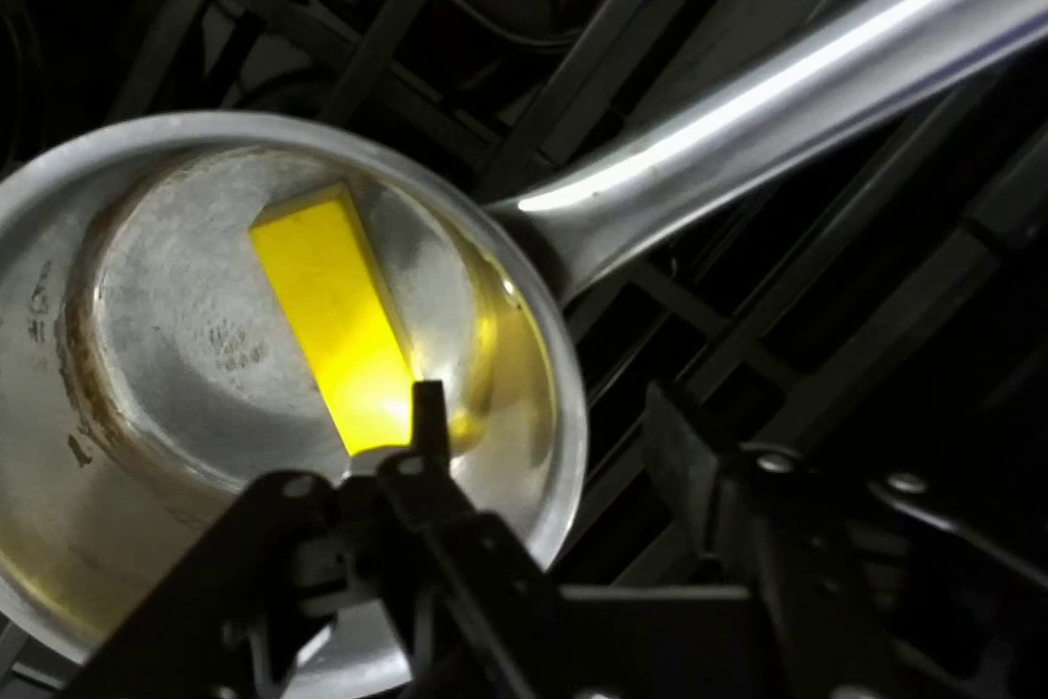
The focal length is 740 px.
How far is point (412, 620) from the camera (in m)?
0.112
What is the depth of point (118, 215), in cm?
21.1
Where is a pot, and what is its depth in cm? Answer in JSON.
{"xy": [107, 394], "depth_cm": 23.1}
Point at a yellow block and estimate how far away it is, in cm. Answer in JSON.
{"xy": [309, 233], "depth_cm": 20.5}
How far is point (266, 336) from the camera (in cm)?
23.4
